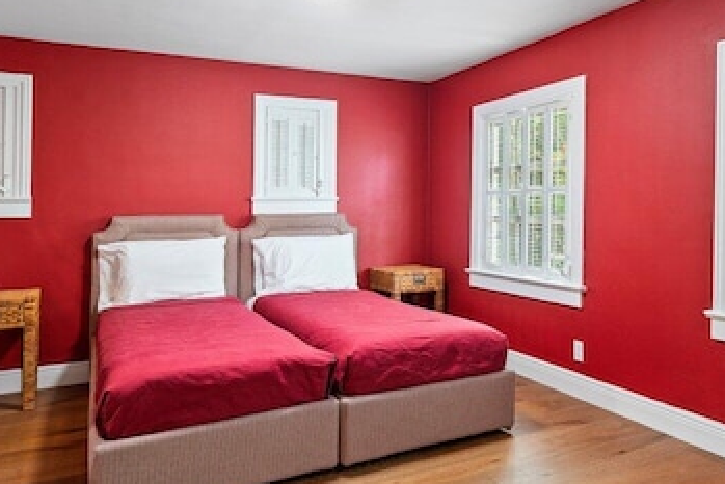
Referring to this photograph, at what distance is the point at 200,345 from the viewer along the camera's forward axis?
3047 millimetres

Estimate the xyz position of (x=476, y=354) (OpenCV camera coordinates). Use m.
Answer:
(0.61, 0.59, 3.20)

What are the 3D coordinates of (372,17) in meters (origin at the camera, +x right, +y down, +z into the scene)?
(0.08, -1.38, 3.73)

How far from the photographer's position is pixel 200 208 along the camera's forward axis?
16.1 feet

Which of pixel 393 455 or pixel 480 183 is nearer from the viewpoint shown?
pixel 393 455

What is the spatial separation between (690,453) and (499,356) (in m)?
1.05

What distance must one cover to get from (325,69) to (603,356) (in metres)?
3.18

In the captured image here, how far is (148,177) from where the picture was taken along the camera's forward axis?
4.78 meters

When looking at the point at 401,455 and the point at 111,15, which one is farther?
the point at 111,15

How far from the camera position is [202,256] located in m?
4.50

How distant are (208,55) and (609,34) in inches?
116

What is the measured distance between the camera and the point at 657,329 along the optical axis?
126 inches

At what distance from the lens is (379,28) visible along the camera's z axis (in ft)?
12.9

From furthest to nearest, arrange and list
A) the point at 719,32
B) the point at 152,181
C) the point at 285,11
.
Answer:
the point at 152,181 > the point at 285,11 > the point at 719,32

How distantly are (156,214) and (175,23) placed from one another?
145cm

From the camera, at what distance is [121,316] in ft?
12.6

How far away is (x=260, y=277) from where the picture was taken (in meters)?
4.80

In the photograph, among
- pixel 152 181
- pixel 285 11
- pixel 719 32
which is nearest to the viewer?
pixel 719 32

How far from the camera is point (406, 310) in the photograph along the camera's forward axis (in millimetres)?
3835

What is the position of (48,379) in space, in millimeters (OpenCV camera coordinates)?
(-2070, 914, 4546)

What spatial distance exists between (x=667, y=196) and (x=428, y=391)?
1.64m

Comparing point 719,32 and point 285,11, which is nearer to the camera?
point 719,32

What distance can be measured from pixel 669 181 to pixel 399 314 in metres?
1.72
